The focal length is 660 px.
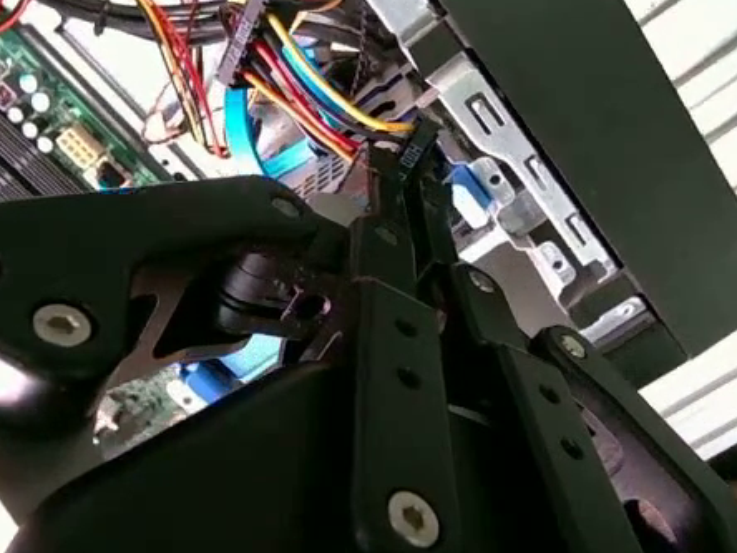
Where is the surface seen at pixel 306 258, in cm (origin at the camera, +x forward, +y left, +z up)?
(11.3, 1.1, 0.3)

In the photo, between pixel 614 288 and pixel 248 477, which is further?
pixel 614 288

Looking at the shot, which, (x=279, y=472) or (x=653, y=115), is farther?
(x=653, y=115)

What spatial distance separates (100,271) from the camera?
0.254ft

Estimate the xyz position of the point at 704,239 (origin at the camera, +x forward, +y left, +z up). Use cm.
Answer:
(19.1, -9.8, 1.1)

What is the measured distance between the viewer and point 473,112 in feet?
0.572

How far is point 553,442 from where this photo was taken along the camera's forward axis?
8.6 centimetres

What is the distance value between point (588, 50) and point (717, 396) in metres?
0.367

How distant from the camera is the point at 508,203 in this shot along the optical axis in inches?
7.80

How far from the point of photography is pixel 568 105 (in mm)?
170

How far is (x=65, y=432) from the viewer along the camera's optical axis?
0.232ft

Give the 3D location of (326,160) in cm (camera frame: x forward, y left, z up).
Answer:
(24.6, 1.6, 4.4)

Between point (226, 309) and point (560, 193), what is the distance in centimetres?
11.4

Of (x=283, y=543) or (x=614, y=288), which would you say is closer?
(x=283, y=543)

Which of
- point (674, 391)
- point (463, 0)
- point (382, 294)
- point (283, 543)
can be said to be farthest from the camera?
point (674, 391)

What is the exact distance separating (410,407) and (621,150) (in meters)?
0.127

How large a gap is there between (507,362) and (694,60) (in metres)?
0.313

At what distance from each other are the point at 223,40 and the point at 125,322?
224 millimetres

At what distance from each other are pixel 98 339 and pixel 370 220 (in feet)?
0.213

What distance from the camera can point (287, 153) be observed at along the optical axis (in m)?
0.268

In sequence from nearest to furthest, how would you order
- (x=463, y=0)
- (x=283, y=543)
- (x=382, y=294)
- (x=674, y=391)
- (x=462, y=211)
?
(x=283, y=543) → (x=382, y=294) → (x=463, y=0) → (x=462, y=211) → (x=674, y=391)

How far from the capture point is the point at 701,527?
0.304 ft

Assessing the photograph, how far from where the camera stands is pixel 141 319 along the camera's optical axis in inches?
3.66
